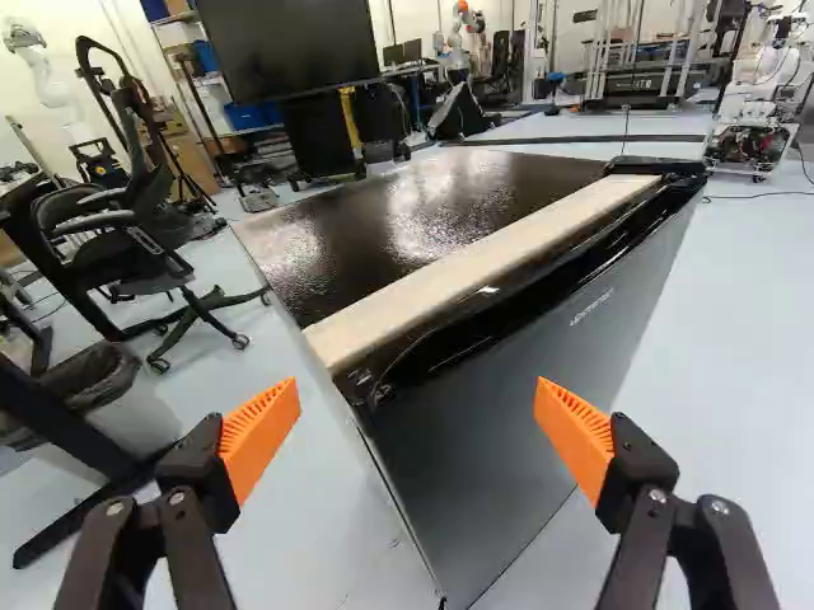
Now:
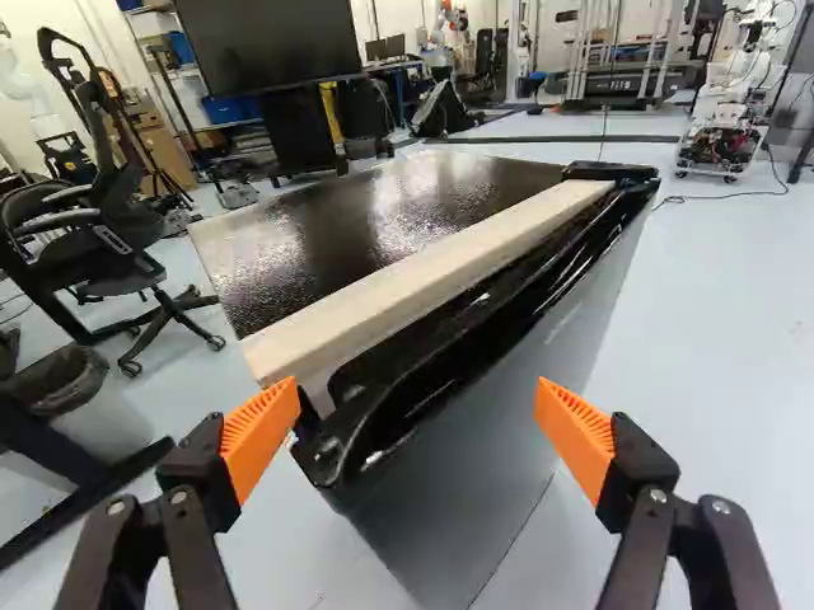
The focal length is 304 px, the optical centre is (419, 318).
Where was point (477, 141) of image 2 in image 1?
[495, 143]
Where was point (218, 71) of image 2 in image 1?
[241, 79]
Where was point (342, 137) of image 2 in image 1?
[361, 142]
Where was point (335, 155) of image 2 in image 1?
[353, 159]
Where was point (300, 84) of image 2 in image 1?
[320, 90]
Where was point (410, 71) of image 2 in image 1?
[426, 75]
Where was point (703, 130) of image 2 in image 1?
[730, 128]
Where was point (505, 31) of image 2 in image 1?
[522, 32]
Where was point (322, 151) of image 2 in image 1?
[341, 156]
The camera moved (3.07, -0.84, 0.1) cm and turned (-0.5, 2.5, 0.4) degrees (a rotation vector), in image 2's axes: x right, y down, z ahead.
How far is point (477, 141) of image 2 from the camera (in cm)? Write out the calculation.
Match in image 1: (495, 143)
Lens distortion: small
With the camera's turn undone = (495, 143) rotated by (0.5, -2.5, -0.4) degrees = (480, 141)
Shift in x = 480 - 477 = 3 px, too small to triangulate
Depth by eye ≈ 418.3 cm
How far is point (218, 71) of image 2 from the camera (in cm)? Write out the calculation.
Match in image 1: (241, 79)
Lens distortion: small
With the camera's turn undone = (241, 79) rotated by (0.5, -2.5, -0.4) degrees = (220, 69)
Shift in x = 220 - 218 = 2 px, too small to triangulate
Depth by eye ≈ 293.9 cm
